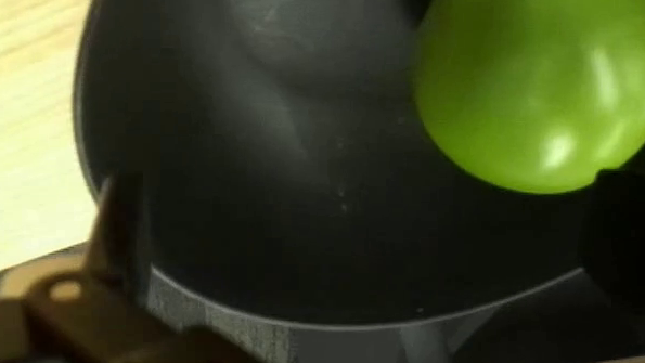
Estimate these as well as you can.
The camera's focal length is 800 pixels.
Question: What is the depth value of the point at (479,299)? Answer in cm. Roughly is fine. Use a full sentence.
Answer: The point at (479,299) lies at roughly 23 cm from the camera.

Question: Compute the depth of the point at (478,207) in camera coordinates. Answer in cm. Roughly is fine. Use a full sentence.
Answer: The point at (478,207) has a depth from the camera of 24 cm.

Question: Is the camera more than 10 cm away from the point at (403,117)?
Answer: Yes.

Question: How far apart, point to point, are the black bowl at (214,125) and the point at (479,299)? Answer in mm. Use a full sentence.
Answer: The real-world distance between the black bowl at (214,125) and the point at (479,299) is approximately 90 mm.

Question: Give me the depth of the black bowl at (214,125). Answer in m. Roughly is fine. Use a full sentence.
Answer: Looking through the camera, the black bowl at (214,125) is about 0.22 m away.

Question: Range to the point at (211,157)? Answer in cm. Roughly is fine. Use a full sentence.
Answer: The distance between the lens and the point at (211,157) is 22 cm.

